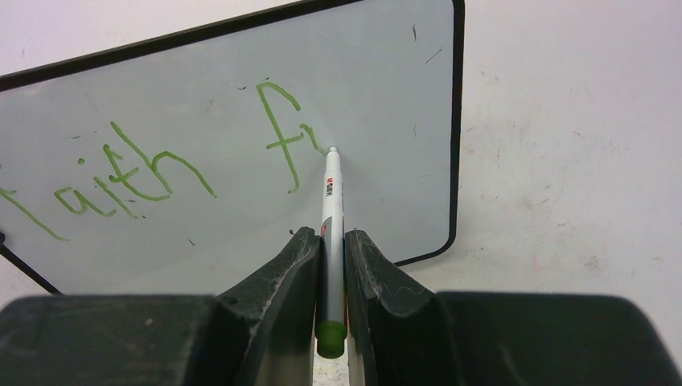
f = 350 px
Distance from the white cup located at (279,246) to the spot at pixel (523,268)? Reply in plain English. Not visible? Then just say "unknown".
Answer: unknown
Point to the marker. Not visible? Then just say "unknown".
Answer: (331,193)
